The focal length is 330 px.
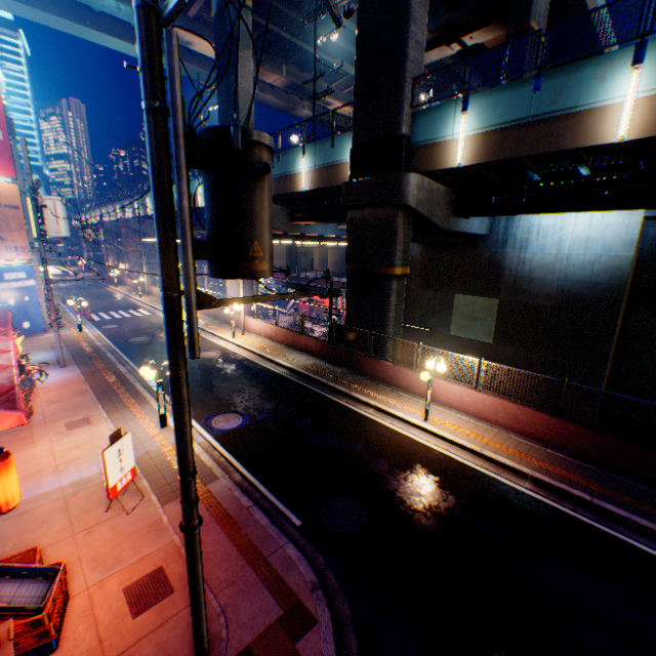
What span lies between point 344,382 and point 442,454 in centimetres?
567

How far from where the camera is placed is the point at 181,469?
13.4 feet

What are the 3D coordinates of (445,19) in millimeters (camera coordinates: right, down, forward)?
(9337, -24504, 26094)

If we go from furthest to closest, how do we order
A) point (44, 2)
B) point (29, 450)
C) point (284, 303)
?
point (284, 303) → point (44, 2) → point (29, 450)

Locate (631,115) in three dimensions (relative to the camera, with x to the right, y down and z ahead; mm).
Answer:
(8991, -6292, 9703)

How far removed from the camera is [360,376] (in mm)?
15711

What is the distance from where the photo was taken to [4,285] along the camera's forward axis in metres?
18.8

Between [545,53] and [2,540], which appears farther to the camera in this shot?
[545,53]

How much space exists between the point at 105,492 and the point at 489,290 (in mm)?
22162

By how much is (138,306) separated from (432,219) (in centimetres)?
2877

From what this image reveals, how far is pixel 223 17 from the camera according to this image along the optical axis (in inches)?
889

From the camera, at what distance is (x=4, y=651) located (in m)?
4.07

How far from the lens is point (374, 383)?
49.0 feet

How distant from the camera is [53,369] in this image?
15.6 metres

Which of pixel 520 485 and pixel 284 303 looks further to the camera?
pixel 284 303

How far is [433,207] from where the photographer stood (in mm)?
16062

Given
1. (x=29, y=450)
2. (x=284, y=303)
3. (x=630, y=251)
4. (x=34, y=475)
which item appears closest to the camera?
(x=34, y=475)

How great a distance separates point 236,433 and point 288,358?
23.6 feet

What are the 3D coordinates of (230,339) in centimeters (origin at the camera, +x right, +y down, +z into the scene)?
(-633, 76, 2122)

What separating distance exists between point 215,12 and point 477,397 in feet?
99.1

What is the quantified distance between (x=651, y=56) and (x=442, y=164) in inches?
251

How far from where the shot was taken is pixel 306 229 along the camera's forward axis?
2839cm

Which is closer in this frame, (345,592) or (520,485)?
(345,592)
